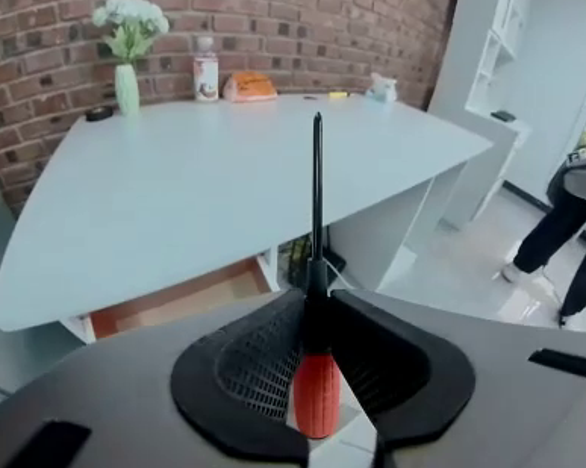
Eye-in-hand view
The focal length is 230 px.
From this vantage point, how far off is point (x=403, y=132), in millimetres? Around 548 mm.
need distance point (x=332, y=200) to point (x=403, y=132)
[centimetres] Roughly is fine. Around 42 cm.
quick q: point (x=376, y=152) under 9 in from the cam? No.
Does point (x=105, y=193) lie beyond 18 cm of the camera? Yes.
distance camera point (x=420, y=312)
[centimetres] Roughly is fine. Around 8 cm.
